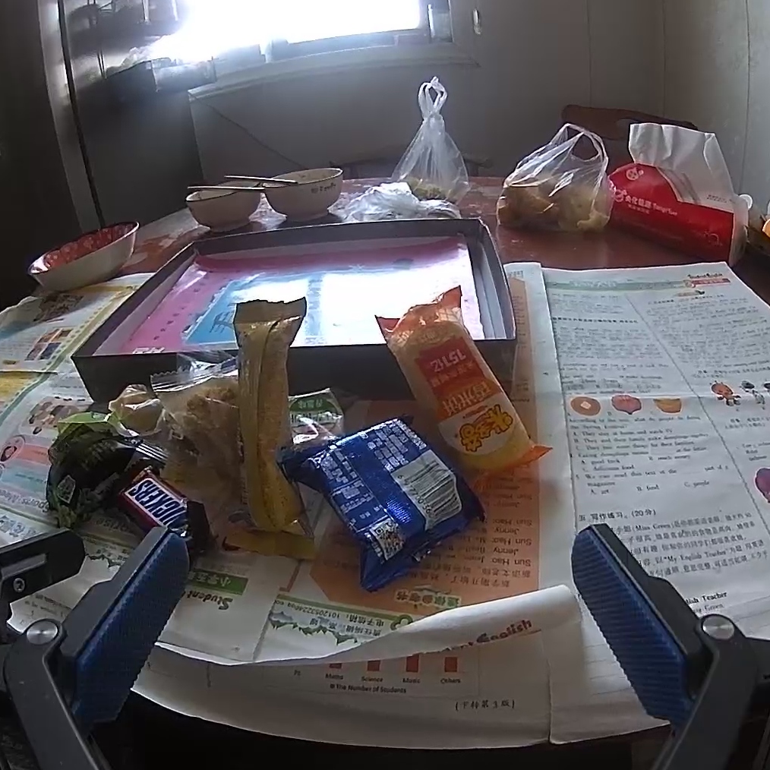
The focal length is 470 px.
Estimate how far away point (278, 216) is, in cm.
65.0
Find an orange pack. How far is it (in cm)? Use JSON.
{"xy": [465, 397], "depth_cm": 21.5}
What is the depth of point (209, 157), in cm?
134.1
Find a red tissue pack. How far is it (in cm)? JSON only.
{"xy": [677, 207], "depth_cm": 42.9}
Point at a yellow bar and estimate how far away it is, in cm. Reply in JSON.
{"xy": [267, 412], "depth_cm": 19.4}
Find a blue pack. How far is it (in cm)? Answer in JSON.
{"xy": [389, 496], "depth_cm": 18.9}
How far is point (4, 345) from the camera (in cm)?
39.6
